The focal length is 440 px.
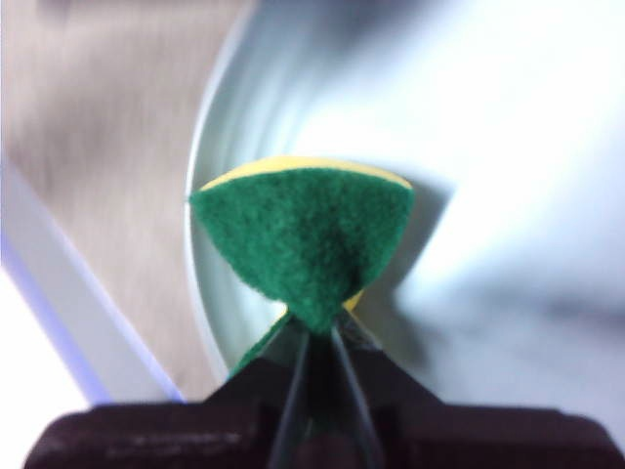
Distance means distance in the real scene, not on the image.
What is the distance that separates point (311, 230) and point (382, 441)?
0.205ft

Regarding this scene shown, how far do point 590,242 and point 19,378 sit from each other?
33.2 cm

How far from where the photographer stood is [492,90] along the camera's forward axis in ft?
0.593

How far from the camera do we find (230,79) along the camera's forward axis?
0.196 meters

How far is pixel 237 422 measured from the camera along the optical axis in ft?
0.182

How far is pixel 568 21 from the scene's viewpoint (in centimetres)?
16.7

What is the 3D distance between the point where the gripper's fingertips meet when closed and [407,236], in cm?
7.8

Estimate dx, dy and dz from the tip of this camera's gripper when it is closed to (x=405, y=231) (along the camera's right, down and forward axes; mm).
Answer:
(38, -27, 62)

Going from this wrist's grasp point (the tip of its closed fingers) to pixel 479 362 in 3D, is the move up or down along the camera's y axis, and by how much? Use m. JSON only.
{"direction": "down", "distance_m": 0.028}

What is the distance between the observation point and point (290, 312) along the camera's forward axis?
0.409ft

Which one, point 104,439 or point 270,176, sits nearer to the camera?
point 104,439

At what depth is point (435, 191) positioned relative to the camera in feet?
0.625

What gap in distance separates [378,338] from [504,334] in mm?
54

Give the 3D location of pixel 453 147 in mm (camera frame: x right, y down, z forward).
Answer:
(56, -36, 186)

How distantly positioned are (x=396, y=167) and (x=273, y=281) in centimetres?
9.7

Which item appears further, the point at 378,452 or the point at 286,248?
the point at 286,248

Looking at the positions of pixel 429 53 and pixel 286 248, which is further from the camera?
pixel 429 53

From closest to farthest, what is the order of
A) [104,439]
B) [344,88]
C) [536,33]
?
[104,439], [536,33], [344,88]

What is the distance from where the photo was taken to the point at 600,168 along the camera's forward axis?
0.169 meters

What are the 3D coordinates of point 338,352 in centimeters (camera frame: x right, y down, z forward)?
(0.4, 2.8, 10.5)

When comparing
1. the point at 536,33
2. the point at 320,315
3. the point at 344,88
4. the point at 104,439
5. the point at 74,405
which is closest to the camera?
the point at 104,439

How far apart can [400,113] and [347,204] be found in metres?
0.085

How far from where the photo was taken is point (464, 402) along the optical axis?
0.182 meters

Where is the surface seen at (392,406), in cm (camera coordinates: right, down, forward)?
(1.1, 2.6, 6.5)

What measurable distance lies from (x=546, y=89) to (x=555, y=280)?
0.250 ft

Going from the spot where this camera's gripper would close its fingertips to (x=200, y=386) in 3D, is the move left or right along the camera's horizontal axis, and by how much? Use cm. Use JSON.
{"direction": "left", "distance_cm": 6.7}

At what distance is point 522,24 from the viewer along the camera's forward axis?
6.82 inches
